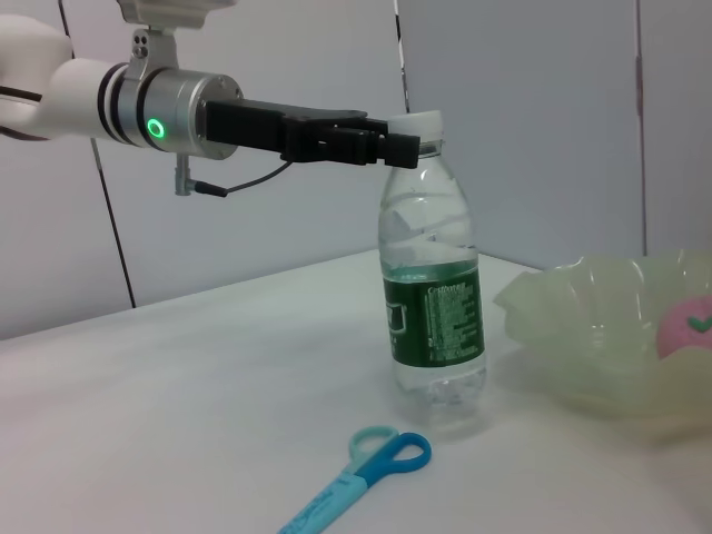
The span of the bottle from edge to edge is 58 mm.
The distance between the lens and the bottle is 404 mm.
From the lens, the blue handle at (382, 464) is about 392 mm away.
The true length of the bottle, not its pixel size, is 201 mm.
